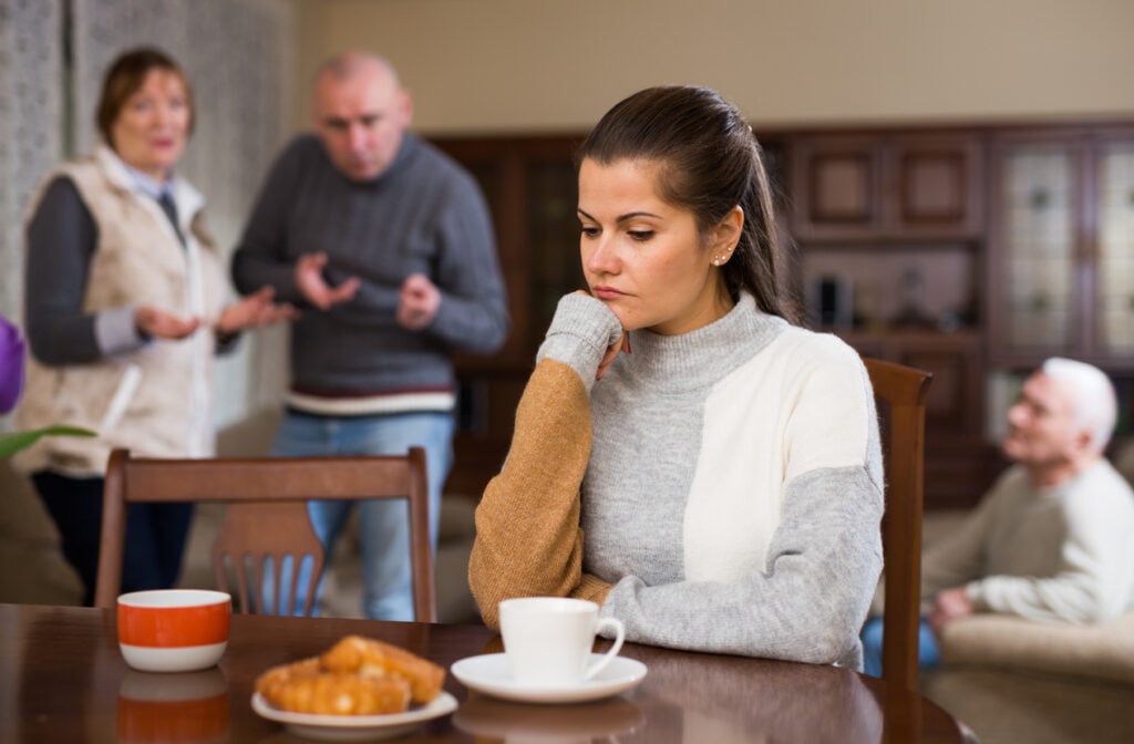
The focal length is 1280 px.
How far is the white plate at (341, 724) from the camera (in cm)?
80.8
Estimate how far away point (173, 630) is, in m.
0.987
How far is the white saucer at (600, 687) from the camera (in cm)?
86.9
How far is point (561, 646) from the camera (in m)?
0.868
